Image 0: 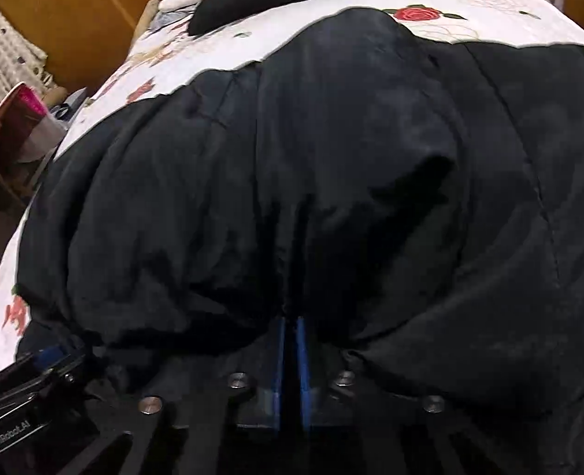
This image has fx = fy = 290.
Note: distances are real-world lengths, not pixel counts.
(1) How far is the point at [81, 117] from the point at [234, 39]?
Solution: 651 millimetres
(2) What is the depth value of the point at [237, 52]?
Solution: 417 millimetres
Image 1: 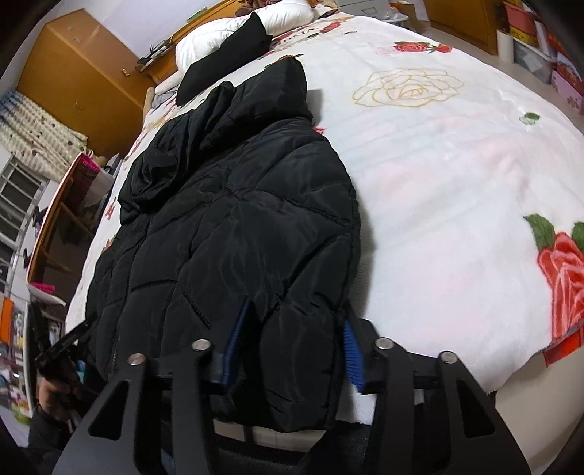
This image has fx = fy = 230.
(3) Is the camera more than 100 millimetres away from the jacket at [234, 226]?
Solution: yes
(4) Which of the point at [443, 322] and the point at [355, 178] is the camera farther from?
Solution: the point at [355, 178]
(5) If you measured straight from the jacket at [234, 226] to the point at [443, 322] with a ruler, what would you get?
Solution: 136 millimetres
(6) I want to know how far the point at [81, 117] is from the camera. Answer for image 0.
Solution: 718 millimetres
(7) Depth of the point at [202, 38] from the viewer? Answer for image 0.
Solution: 583 millimetres
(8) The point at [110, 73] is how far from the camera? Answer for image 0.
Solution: 1115 millimetres
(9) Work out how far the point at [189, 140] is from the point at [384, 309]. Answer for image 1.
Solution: 334 millimetres
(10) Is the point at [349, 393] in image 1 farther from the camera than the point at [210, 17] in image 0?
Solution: no
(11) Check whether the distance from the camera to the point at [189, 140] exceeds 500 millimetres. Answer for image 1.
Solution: no
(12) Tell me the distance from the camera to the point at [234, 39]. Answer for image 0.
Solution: 475 millimetres
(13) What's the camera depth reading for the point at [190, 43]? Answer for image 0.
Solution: 605 millimetres
